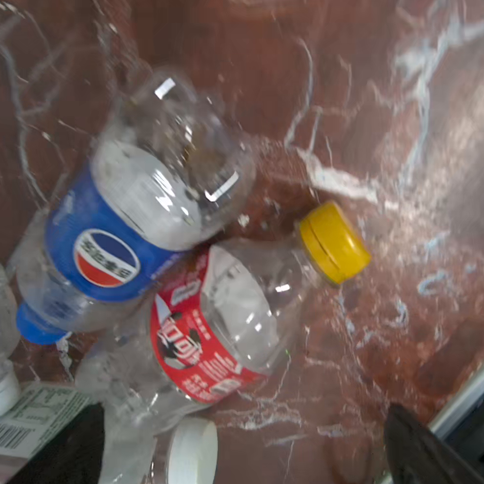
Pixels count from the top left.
1. After a 3 cm push forward along its pointing axis, is the end effector still shy of the blue-labelled bottle at column 163, row 183? Write 1 for yes and 0 for no.
1
2. Please give the horizontal and the vertical move that line up the jaws with the blue-labelled bottle at column 163, row 183. (in cm) Positive means right and up.
(-2.9, 5.0)
